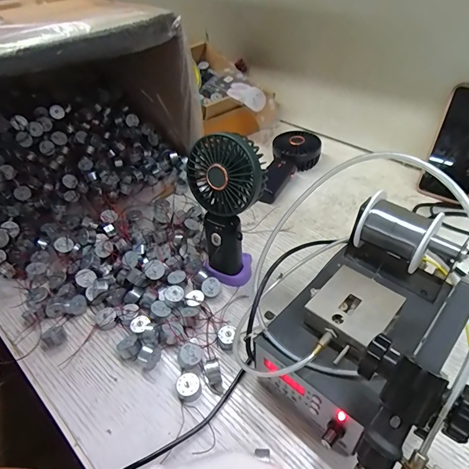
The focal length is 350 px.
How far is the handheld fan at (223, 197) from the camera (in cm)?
41.6
